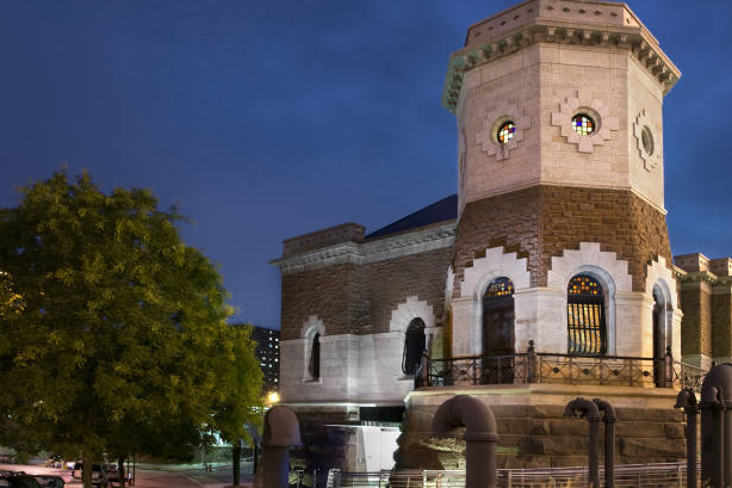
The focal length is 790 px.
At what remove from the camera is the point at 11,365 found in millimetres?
18323

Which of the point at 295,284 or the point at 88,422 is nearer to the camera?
the point at 88,422

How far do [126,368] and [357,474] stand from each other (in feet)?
18.3

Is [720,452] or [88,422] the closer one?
[720,452]

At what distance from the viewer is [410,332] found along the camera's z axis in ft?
90.9

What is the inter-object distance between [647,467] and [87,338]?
40.1ft

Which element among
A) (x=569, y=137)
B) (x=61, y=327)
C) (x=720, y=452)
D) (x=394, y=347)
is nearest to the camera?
(x=720, y=452)

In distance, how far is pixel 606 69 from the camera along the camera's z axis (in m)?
21.6

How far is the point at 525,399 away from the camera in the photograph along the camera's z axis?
18.5 meters

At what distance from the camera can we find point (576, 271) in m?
20.4

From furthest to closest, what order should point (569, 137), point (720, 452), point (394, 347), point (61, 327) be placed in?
1. point (394, 347)
2. point (569, 137)
3. point (61, 327)
4. point (720, 452)

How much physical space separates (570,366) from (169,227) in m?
10.6

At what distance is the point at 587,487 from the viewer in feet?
50.6

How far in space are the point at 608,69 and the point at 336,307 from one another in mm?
13434

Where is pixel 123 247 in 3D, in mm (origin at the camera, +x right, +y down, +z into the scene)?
(-5607, 95, 18879)

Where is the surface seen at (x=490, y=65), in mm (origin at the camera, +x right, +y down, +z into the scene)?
(3606, -5151, 22920)

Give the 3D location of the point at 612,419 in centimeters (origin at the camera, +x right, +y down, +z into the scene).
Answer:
(465, 330, 1459)

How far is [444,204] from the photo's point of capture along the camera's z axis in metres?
31.8

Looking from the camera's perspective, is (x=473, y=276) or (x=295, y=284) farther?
(x=295, y=284)

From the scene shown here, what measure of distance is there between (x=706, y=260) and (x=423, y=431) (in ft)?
56.6

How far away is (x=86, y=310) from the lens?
18064mm

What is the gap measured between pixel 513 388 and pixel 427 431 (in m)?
2.81

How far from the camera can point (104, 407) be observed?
60.1 feet
